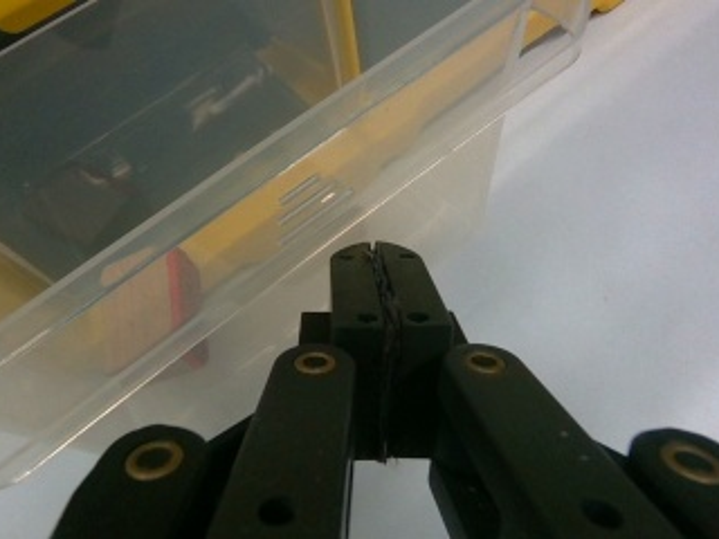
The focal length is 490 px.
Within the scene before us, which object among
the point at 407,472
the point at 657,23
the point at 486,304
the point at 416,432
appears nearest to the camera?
the point at 416,432

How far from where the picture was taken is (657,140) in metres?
0.189

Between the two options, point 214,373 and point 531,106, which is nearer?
point 214,373

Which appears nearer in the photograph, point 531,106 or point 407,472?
point 407,472

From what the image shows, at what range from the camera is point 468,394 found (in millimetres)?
67

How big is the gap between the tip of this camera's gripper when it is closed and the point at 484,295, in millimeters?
65

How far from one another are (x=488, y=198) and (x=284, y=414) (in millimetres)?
143

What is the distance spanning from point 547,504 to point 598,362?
11.7cm

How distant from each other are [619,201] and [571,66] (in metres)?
0.069

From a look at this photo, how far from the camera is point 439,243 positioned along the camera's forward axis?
0.176 m

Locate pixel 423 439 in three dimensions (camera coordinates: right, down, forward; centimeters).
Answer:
(1.0, 2.8, 8.2)

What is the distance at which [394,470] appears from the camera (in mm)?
142

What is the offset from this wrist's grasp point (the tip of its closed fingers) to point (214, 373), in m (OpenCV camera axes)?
(-0.046, 0.024, 0.033)

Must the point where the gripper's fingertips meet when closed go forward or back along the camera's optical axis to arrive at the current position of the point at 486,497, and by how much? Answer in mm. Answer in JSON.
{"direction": "back", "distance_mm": 50}

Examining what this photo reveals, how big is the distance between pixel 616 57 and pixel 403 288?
0.602ft

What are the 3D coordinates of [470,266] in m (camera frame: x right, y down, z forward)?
(0.038, -0.001, 0.171)

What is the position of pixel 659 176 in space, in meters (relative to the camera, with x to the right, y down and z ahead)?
(0.107, -0.033, 0.181)

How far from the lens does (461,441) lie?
0.228 ft

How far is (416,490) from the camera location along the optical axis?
5.48 inches

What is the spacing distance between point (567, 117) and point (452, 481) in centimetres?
16.9

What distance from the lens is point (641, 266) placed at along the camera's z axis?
0.166 metres

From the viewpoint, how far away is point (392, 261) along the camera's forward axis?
97 millimetres

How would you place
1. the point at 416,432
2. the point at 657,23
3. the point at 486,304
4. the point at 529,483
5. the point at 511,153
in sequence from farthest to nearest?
the point at 657,23 > the point at 511,153 > the point at 486,304 > the point at 416,432 > the point at 529,483

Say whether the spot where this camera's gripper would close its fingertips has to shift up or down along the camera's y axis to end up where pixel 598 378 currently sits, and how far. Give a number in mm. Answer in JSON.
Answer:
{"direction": "down", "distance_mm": 25}

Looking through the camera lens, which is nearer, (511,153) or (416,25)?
(416,25)

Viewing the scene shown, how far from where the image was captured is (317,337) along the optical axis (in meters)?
0.086

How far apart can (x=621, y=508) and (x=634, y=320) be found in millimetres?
125
